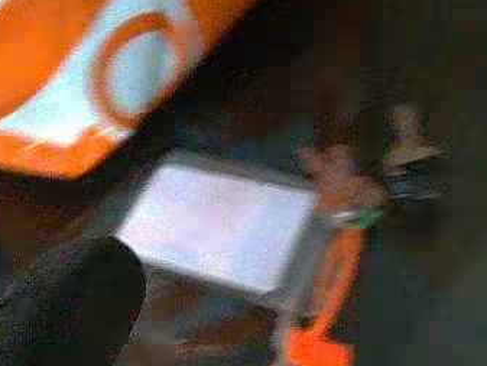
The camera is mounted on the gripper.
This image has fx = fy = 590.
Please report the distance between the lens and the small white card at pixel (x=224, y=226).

about 26.4 cm

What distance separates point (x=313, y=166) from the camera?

about 26.8 cm

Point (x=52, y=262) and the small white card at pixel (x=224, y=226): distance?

about 18.4 cm

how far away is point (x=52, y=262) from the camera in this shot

about 8.1 cm

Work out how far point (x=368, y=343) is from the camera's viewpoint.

about 21.8 cm

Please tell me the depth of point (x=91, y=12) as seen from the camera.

about 26.2 cm

